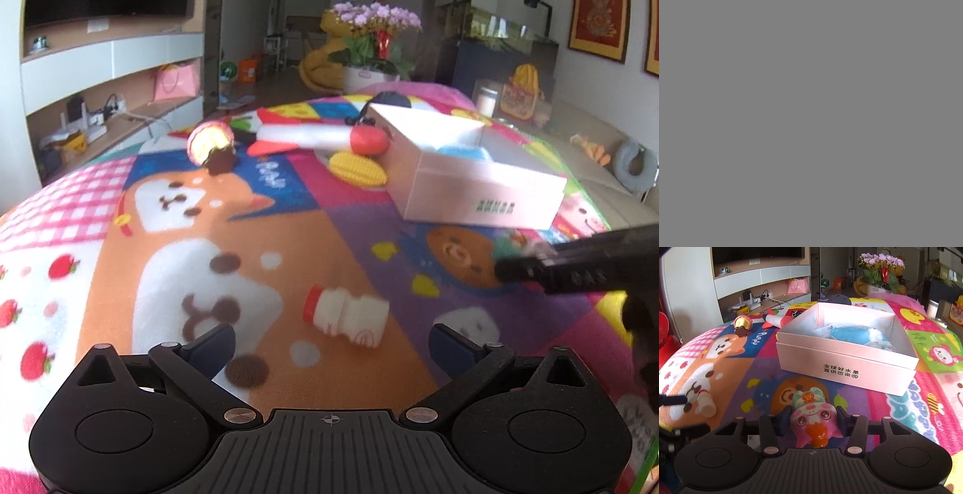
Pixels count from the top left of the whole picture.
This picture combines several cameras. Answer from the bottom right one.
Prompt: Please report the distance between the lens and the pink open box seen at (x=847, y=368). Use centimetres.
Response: 18.5 centimetres

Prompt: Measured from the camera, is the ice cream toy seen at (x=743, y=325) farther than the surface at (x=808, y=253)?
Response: no

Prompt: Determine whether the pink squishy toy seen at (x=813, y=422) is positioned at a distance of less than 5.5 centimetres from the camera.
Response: no

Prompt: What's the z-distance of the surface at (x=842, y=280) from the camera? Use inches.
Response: 146.2 inches

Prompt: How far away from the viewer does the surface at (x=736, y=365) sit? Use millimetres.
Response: 248 millimetres

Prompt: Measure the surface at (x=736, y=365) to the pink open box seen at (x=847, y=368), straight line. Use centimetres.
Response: 20.6 centimetres

